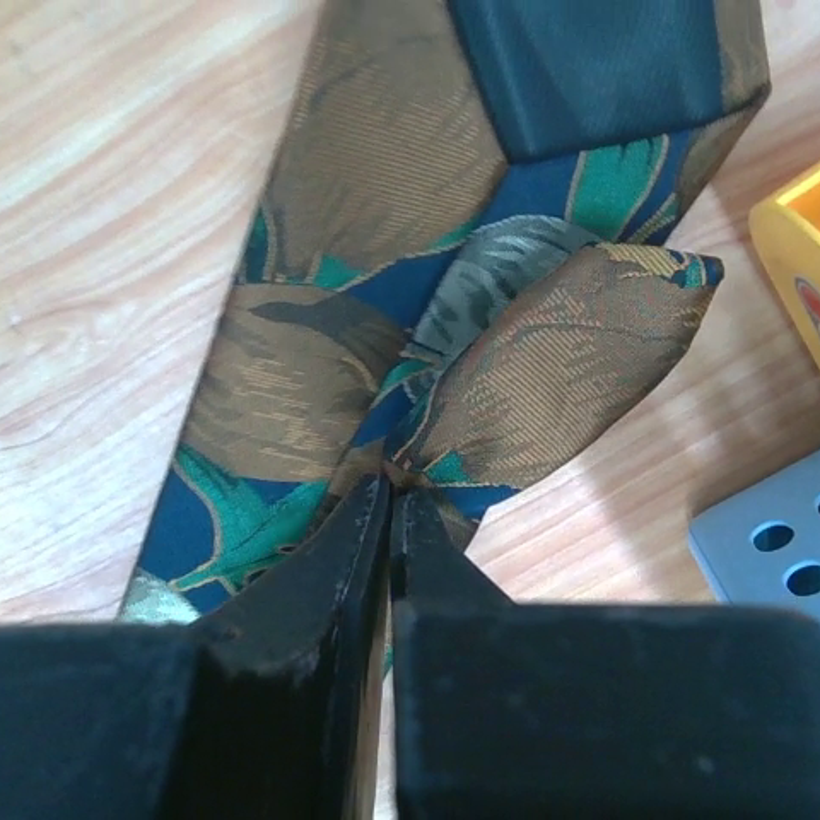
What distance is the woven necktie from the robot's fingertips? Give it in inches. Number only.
1.6

